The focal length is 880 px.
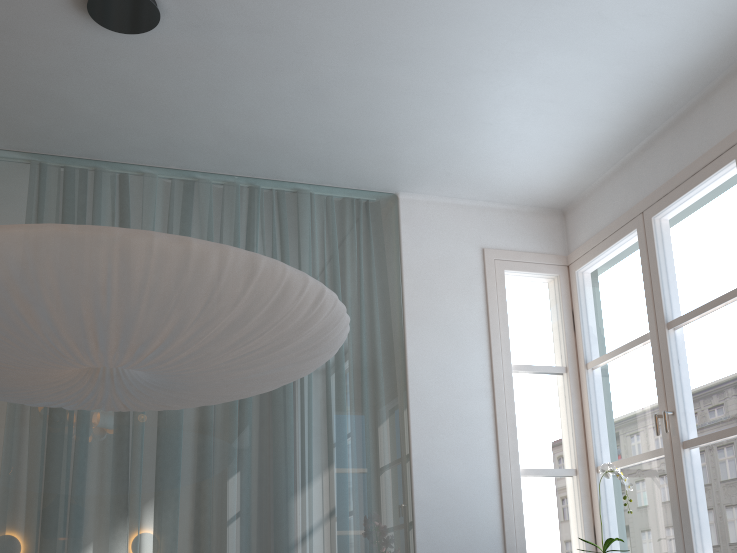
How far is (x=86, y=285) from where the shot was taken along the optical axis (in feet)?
6.93

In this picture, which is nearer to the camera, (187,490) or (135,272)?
(135,272)

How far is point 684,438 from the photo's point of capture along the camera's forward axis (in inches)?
798

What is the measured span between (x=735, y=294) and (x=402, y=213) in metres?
1.72

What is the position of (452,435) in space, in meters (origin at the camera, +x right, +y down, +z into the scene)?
(0.40, 0.76, 4.19)

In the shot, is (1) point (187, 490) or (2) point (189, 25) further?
(1) point (187, 490)

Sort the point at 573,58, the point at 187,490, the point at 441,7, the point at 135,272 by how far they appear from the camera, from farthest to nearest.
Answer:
the point at 187,490, the point at 573,58, the point at 441,7, the point at 135,272

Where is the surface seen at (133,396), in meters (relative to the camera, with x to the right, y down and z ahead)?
(-0.76, 0.39, 2.85)

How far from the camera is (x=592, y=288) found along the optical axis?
3958 cm

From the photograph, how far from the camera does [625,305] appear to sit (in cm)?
3013

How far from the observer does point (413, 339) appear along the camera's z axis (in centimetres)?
431

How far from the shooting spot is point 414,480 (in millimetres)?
4053

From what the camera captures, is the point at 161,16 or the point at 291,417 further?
the point at 291,417

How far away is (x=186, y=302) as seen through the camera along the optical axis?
2.21 m

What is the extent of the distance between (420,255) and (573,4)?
160 cm

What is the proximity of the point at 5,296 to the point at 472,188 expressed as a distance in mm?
2831

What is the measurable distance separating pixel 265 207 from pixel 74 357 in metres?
2.04

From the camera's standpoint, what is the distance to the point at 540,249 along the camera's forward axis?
4.71 m

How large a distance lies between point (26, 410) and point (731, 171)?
1418 inches

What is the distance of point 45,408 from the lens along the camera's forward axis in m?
3.70

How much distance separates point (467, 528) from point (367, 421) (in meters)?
0.69

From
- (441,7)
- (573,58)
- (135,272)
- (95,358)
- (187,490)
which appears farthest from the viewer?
(187,490)

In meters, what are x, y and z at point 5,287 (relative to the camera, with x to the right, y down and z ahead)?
(-0.85, 0.03, 2.10)
